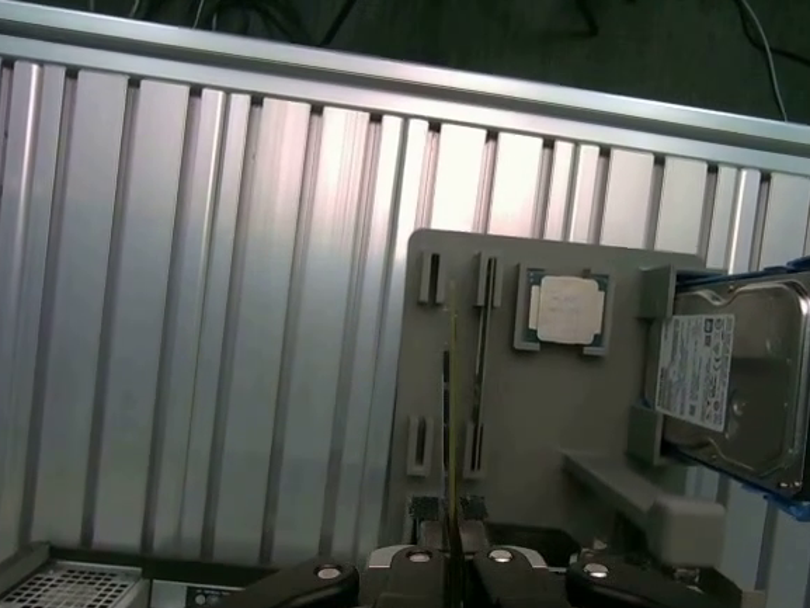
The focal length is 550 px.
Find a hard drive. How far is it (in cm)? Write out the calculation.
Location: (751, 386)
Edge pixels: (739, 479), (761, 274)
Span in the image = sqrt((761 - 739)^2 + (479 - 274)^2) = 206 px
Real span: about 10.2 cm
Distance = focal length * real span / span in the image = 550 * 10.2 / 206 = 27.2 cm
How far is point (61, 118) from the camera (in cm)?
35.8
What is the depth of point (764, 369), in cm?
25.6
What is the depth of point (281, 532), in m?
0.37
